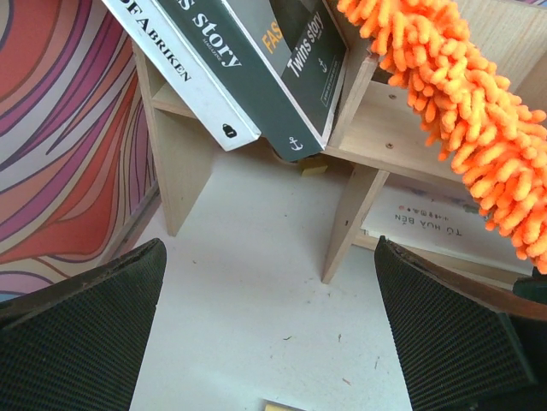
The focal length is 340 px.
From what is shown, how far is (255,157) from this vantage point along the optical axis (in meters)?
0.665

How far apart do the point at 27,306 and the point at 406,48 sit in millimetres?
243

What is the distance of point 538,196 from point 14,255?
19.10 inches

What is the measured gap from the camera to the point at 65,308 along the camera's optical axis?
78mm

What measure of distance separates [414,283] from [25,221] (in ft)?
1.377

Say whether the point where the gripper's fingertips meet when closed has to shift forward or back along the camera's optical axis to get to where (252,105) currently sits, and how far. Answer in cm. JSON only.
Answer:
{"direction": "forward", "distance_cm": 11.0}

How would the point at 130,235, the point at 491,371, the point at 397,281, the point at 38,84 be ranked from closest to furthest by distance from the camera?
the point at 491,371
the point at 397,281
the point at 38,84
the point at 130,235

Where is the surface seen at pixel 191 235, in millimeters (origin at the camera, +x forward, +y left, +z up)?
(532, 130, -49)

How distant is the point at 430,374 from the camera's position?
97 mm

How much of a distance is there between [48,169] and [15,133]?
0.062 m

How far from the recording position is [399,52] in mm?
225

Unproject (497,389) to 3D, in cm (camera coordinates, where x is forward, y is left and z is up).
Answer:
(7.1, -4.7, -3.9)

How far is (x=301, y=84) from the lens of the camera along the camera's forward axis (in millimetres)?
269

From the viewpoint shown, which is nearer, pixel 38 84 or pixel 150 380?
pixel 38 84

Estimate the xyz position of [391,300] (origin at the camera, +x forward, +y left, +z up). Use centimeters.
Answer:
(12.9, -4.5, -3.7)

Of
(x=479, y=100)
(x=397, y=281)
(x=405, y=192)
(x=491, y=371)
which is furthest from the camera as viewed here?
(x=405, y=192)

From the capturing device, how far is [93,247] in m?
0.513

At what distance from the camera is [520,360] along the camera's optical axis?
6.2 cm

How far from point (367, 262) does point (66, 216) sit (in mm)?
442

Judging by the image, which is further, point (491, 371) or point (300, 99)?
point (300, 99)

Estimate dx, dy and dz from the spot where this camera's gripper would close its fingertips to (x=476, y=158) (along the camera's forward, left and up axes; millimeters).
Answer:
(66, -133, 48)

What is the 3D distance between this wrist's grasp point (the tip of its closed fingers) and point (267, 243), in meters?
0.395

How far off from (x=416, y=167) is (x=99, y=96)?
39.4 cm

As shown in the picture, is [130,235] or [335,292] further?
[130,235]

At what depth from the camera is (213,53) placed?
0.232 m

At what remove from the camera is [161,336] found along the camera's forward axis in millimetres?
430

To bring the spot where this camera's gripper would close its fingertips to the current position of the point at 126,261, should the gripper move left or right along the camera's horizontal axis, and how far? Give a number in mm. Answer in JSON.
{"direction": "left", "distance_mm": 48}
